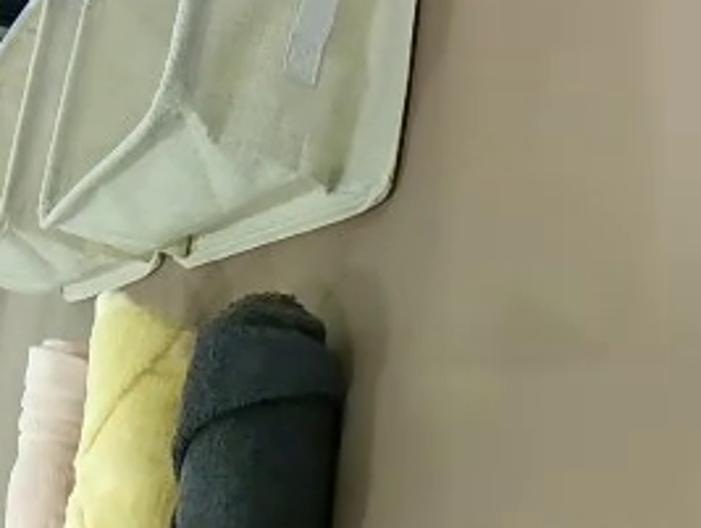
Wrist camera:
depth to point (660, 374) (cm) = 33
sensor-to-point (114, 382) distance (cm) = 61
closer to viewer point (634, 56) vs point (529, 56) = point (634, 56)
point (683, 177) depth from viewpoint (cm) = 34
